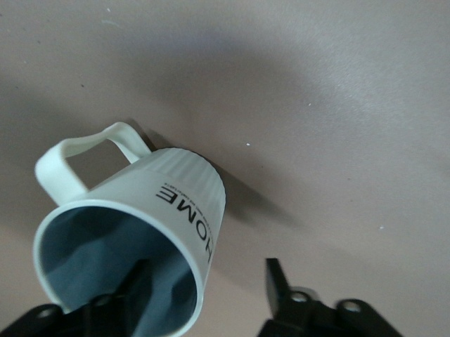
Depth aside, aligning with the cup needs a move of 2 cm left and 5 cm up.
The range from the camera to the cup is 12 cm.
